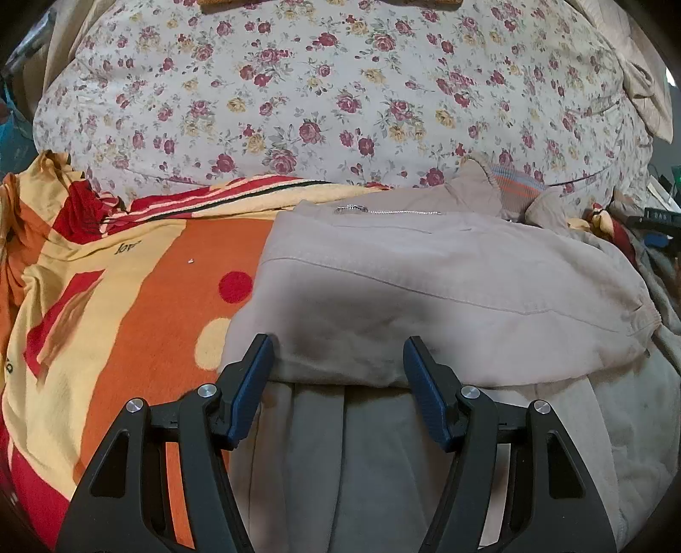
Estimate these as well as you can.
Question: The beige jacket at (426, 289) — depth?
Answer: Somewhere near 14.0 centimeters.

Question: From where the camera sits, does the spot at pixel (374, 188) lie nearer than the blanket at (141, 298)?
Answer: no

Question: Taking 30 centimeters as the threshold, is the spot at pixel (419, 301) beyond it from the camera?
Answer: no

Question: Kindly provide the distance between the blanket at (141, 298) and the beige jacket at (426, 289).
Answer: Somewhere around 21.4 centimeters.

